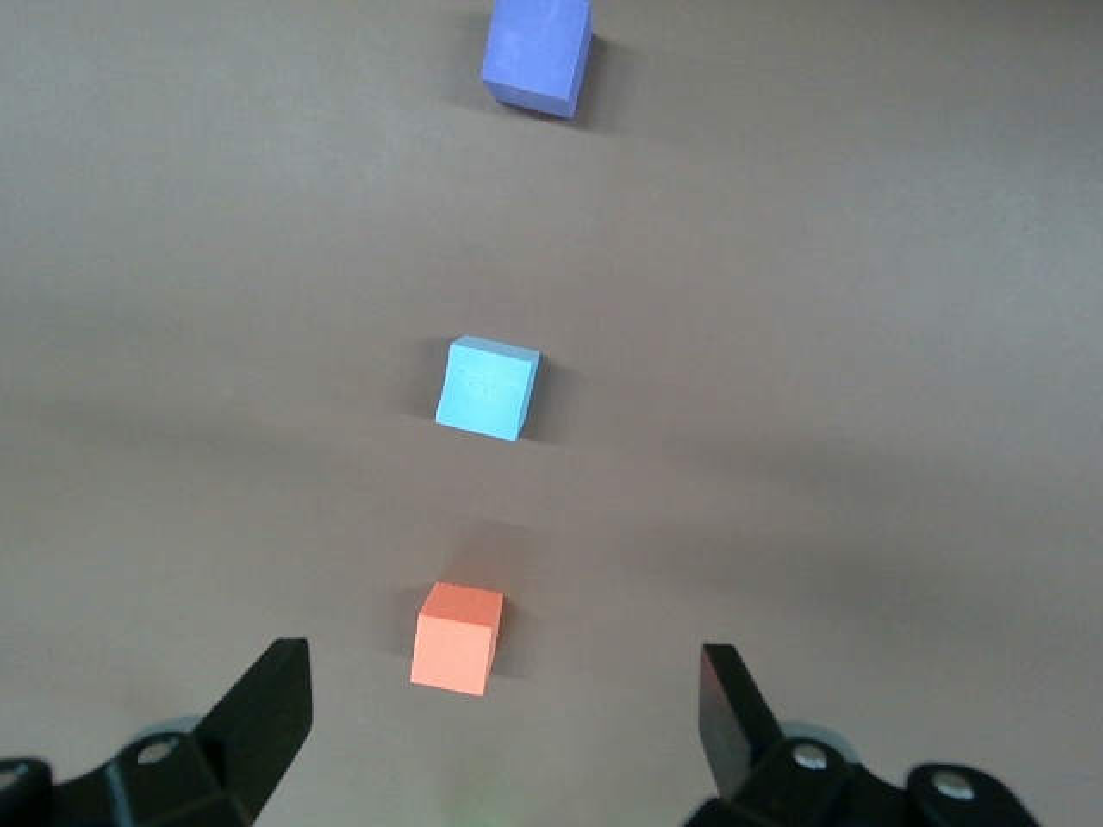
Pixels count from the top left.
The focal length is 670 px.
(1) Jaw opening for the blue block seen at (x=486, y=388)?
a. 11 cm
b. 6 cm
Solution: b
(2) What depth would a depth sensor at the camera report for the blue block seen at (x=486, y=388)?
a. 48 cm
b. 101 cm
Solution: a
(3) Please report the distance between the lens and the purple block seen at (x=536, y=52).
a. 43 cm
b. 77 cm
Solution: a
(4) From this vantage point, how far off is the orange block seen at (x=457, y=636)?
a. 225 cm
b. 109 cm
c. 53 cm
d. 26 cm
Solution: c
